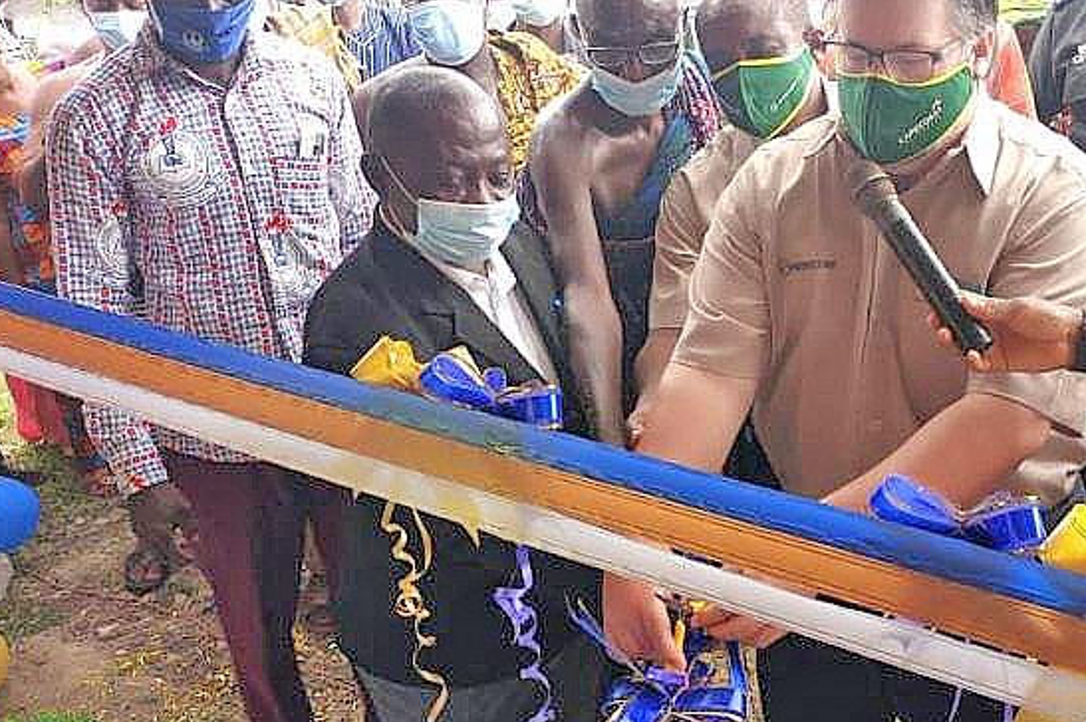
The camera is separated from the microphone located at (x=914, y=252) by 154.7 cm.
